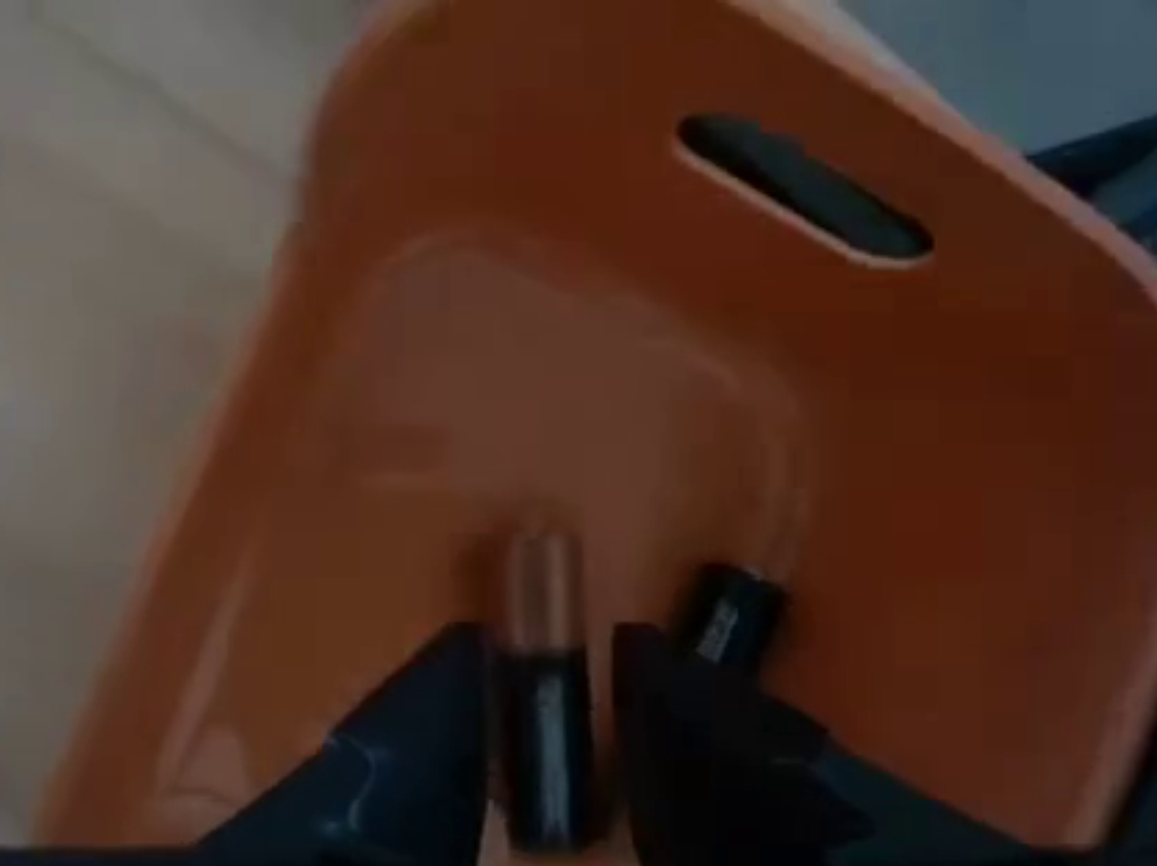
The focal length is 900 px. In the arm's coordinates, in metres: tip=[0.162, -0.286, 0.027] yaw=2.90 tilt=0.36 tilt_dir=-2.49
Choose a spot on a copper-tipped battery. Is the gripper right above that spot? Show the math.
Copper-tipped battery: at (539, 642)
Going straight down, the gripper lands at: (491, 619)
Offset right in the picture ≈ 0.007 m
Offset up in the picture ≈ -0.003 m
Picture right, in the arm's axes = (cos(yaw), sin(yaw)) = (cos(2.90), sin(2.90)) = (-0.971, 0.239)
Picture up, in the arm's axes = (-sin(yaw), cos(yaw)) = (-0.239, -0.971)
Move = offset right × picture right + offset up × picture up = 0.007 × (-0.971, 0.239) + (-0.003) × (-0.239, -0.971) = (-0.006, 0.005) m
Target = tip + move = (0.162, -0.286) + (-0.006, 0.005) = (0.156, -0.281) m
Distance to move = √((-0.006)² + 0.005²) = 0.008 m
Lined up (within 0.02 m)? 0.008 < 0.02, so yes
